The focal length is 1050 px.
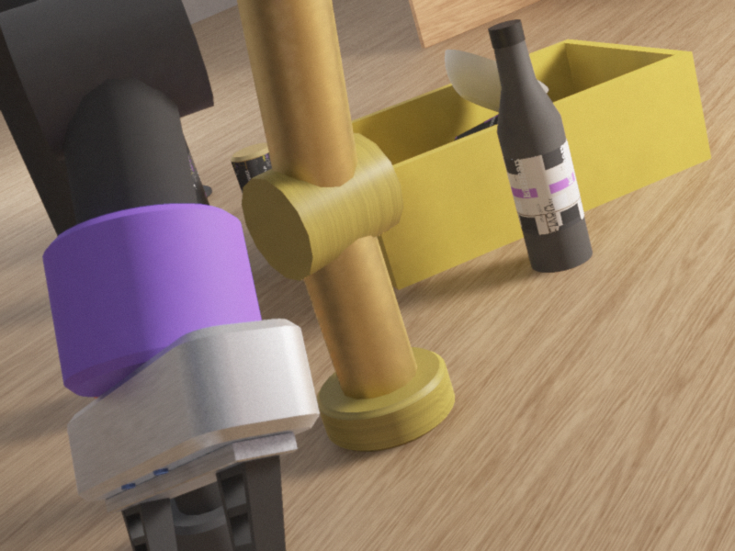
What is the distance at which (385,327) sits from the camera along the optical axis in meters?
0.769

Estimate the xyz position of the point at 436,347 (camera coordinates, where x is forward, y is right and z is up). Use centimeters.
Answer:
(91.2, 6.0, -6.3)

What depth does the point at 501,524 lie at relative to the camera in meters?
0.656

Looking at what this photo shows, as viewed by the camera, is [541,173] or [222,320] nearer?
[222,320]

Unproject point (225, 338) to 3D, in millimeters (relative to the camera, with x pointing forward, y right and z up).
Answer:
(303, -41, -18)

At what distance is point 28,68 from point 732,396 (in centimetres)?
52.8

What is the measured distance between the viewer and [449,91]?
1286 mm

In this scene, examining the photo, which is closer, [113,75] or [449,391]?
[113,75]

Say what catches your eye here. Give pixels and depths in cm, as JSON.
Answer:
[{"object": "bottle", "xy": [537, 159], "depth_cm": 94.1}]

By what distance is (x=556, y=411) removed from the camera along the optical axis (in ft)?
2.489

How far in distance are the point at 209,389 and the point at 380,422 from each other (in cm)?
47.7

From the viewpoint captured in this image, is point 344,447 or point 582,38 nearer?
point 344,447

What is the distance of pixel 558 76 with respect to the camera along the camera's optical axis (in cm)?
132.9

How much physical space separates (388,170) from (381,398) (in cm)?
17.0

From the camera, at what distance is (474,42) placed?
2151 millimetres

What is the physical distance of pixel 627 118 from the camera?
1.092 m

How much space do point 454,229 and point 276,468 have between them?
2.505 feet

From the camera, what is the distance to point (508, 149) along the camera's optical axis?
3.119 ft
